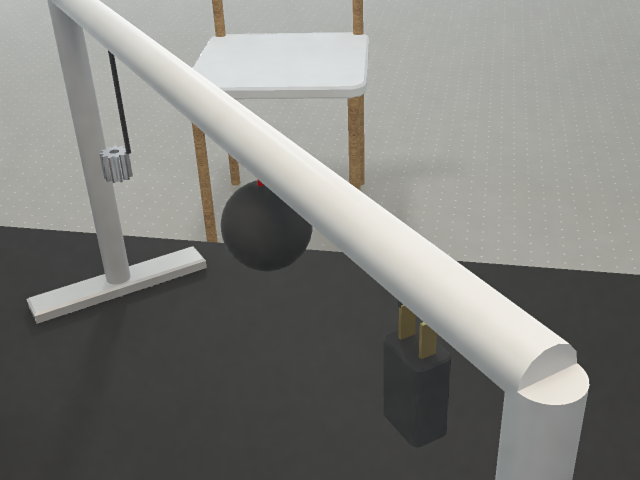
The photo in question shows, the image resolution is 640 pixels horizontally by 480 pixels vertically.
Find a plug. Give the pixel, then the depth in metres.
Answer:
(416, 381), 0.281 metres

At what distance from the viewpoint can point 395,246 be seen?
0.872ft

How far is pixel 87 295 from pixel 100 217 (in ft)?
0.245

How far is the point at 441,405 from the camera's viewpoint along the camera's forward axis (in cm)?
29.2

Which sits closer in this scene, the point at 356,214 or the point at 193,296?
the point at 356,214

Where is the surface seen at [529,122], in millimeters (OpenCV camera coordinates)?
(721, -404, 2790)

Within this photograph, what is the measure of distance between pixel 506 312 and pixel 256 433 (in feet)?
1.266

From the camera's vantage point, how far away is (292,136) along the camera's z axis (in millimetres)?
2764

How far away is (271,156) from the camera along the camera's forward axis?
0.329m

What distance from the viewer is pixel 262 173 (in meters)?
0.333

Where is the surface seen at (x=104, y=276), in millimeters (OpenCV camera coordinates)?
(-198, 34, 745)

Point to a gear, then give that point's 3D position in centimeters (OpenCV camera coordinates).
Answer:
(116, 164), at (-14.2, -5.3, 56.5)

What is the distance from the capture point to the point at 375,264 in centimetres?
27.0

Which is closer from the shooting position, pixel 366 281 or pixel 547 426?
pixel 547 426

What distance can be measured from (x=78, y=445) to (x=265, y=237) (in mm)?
307

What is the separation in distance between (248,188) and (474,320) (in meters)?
0.161

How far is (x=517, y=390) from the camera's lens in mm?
218

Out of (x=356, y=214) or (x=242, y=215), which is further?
(x=242, y=215)

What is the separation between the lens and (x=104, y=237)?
0.707 metres
